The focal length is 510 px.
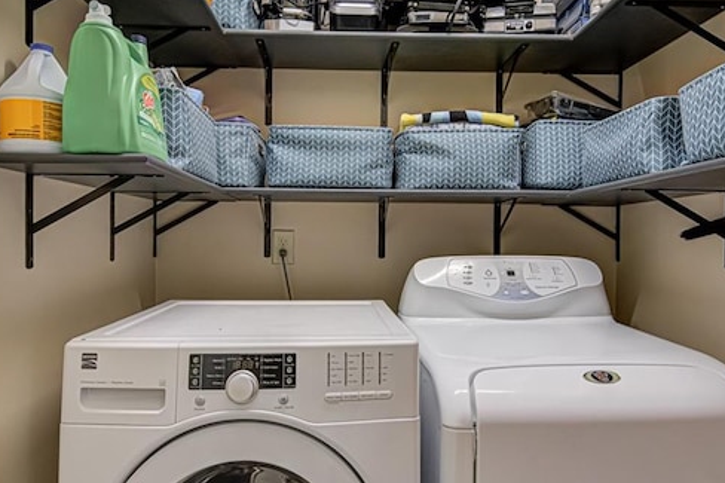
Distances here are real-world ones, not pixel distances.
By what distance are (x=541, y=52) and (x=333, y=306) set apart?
1.12 m

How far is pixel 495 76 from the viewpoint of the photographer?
1961 millimetres

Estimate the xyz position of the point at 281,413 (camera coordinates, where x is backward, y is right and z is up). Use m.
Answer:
(-0.99, -0.16, -0.34)

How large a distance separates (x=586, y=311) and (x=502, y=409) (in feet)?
2.48

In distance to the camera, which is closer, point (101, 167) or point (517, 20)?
point (101, 167)

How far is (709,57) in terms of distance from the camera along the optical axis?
151 cm

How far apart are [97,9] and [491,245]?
4.85 feet

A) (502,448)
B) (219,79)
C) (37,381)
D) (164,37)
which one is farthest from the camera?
(219,79)

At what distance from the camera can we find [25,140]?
0.98m

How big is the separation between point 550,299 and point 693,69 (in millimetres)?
823

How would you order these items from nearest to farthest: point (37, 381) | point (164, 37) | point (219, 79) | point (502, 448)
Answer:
point (502, 448)
point (37, 381)
point (164, 37)
point (219, 79)

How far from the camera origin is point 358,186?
1.60 metres

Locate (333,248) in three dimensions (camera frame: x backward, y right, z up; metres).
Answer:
(-1.94, -0.11, -0.03)

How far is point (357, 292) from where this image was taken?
1.95 m

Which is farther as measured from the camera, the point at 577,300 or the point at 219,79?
the point at 219,79

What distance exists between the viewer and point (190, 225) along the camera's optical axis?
6.31 feet

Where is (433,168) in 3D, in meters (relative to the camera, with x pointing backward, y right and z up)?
(-1.59, 0.22, 0.22)

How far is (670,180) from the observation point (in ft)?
3.85

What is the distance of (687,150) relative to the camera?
1.14 m

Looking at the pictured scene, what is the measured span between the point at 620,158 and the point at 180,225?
1.48 m

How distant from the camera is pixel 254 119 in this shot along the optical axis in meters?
1.93

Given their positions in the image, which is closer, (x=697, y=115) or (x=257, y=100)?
(x=697, y=115)

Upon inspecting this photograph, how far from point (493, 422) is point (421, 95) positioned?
4.36 ft
